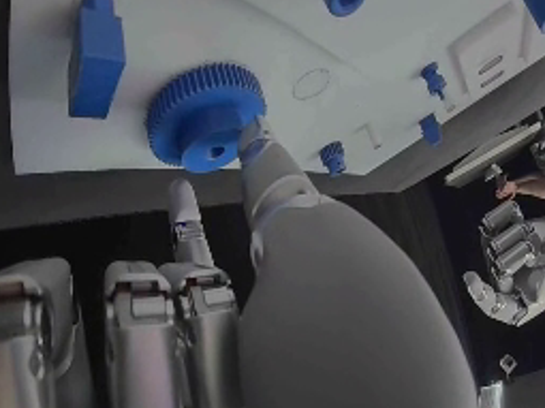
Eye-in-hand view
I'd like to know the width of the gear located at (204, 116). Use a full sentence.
To grasp the gear located at (204, 116), the gripper must open about 5.5 centimeters.

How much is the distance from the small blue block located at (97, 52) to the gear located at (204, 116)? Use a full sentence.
The segment joining the small blue block located at (97, 52) and the gear located at (204, 116) has a length of 6.2 centimeters.

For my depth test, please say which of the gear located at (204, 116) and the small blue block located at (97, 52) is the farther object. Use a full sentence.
Out of the gear located at (204, 116) and the small blue block located at (97, 52), the one further from the camera is the gear.

